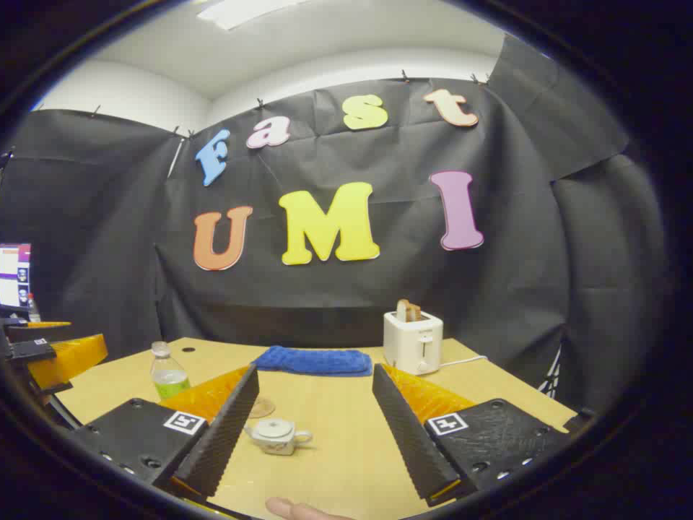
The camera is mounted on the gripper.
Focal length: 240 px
nearer the camera? pixel (164,189) or pixel (421,216)
Answer:
Pixel (421,216)
Kindly provide the distance between pixel (186,300) and pixel (191,183).
Answer:
27.8 in
What is the distance between the camera and pixel (186,300)?
Answer:
33.8 in
Where along the depth axis is pixel (260,265), counting from the camera?
Answer:
32.6 in
